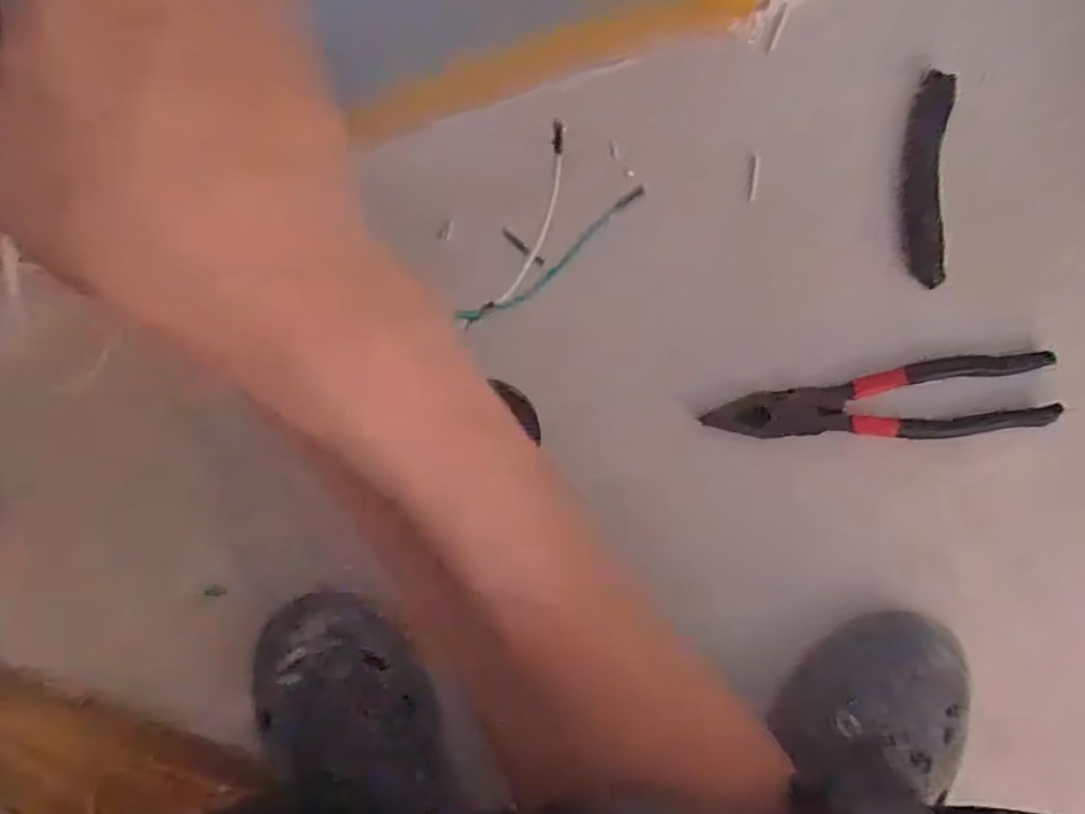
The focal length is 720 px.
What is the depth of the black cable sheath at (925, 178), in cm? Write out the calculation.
Opposite edges: (931, 68), (918, 283)
True span: about 13.1 cm
Span in pixels = sqrt((931 - 918)^2 + (283 - 68)^2) = 215 px
Depth = focal length * true span / span in pixels = 720 * 13.1 / 215 = 43.9 cm
